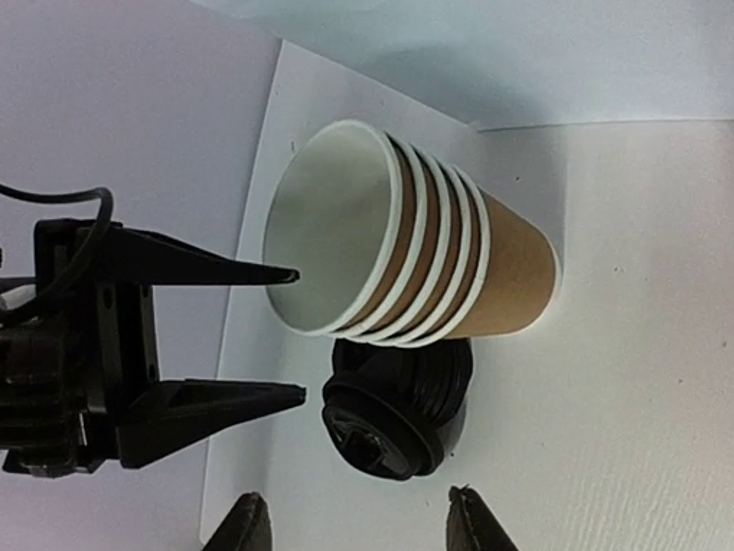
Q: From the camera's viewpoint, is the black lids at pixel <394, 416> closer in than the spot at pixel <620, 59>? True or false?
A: False.
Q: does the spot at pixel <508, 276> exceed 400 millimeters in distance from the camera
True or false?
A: False.
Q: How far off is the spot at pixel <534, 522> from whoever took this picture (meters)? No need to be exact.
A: The depth is 0.25 meters.
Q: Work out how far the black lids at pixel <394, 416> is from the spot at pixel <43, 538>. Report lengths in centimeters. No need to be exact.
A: ~50 centimeters
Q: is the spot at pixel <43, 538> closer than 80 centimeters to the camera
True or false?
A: True.
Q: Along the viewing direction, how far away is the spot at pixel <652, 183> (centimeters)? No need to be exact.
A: Its depth is about 23 centimeters.
